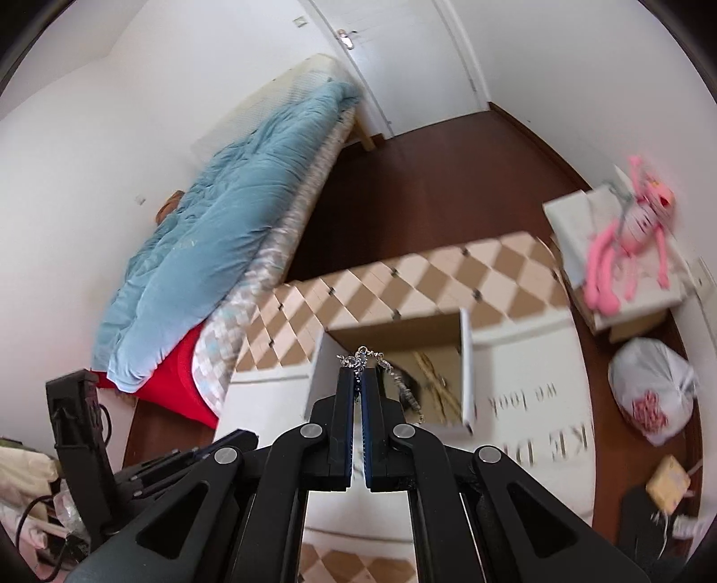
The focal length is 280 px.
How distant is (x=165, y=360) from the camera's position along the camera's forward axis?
21.52 inches

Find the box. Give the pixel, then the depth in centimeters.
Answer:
[466, 359], 24.0 centimeters

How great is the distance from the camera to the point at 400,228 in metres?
1.24

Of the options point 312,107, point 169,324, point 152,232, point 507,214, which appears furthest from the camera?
point 152,232

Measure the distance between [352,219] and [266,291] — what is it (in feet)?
3.09

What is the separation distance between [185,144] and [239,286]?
2442 mm

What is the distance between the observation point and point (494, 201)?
1.07 m

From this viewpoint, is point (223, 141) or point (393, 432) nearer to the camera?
point (393, 432)

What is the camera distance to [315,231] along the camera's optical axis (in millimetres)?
1588

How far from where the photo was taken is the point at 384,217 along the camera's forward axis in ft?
4.43

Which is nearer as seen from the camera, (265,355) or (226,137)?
(265,355)

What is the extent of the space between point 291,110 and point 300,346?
5.704 feet

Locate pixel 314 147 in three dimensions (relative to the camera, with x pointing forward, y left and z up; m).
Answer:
(1.016, 0.175, 0.659)

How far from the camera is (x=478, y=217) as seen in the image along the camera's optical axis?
1.05m

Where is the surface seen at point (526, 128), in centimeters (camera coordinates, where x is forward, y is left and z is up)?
(116.2, -101.8, 105.1)

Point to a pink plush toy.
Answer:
[628,238]

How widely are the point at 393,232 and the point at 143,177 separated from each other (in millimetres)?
2226

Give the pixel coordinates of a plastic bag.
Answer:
[650, 386]

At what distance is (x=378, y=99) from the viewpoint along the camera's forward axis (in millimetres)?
1722

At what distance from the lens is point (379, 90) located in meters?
1.65

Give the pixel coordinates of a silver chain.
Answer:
[395, 377]
